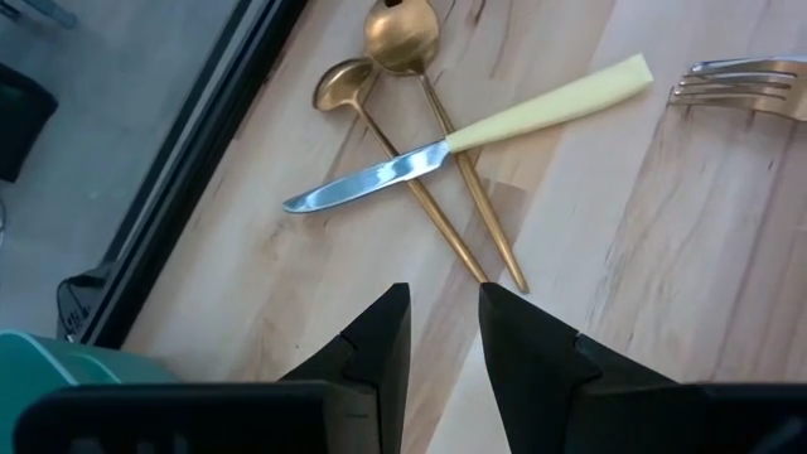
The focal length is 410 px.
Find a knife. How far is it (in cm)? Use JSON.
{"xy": [603, 88], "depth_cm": 22.0}
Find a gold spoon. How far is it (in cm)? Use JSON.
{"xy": [401, 25], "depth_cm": 25.6}
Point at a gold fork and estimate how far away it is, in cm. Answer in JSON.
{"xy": [754, 83], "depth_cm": 19.1}
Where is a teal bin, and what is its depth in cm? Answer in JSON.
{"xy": [82, 365], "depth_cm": 20.3}
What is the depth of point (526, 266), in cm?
21.2
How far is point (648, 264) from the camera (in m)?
0.19
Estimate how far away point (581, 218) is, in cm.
20.9
